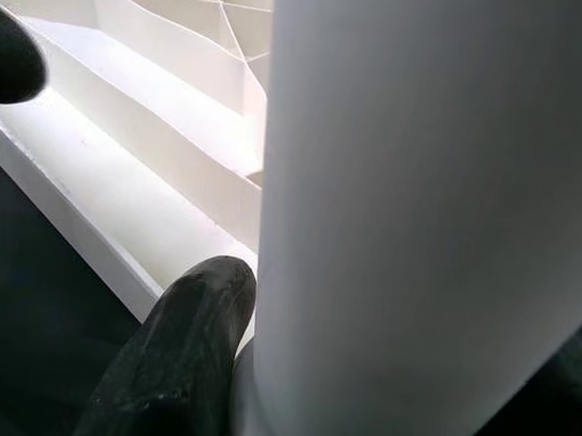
From the camera, how far is the leg @ <435, 207>? Answer in a sentence. -> The distance from the camera to the leg @ <435, 207> comes out to 1.9 inches.
How far does the surface at <202, 278> lie from the point of view of this shot? Answer in a sentence. -> The range from the camera to the surface at <202, 278> is 3.0 inches.
How much distance separates the camera from the surface at <57, 194>? Answer in a sentence. -> The distance between the lens and the surface at <57, 194> is 6.5 inches.
distance from camera to the surface at <198, 99>? Answer in a sentence. -> Along the camera's viewing axis, the surface at <198, 99> is 10.1 inches out.
How far is the surface at <94, 235> from me, looking through this camera? Tell me briefly. -> The surface at <94, 235> sits 6.1 inches from the camera.
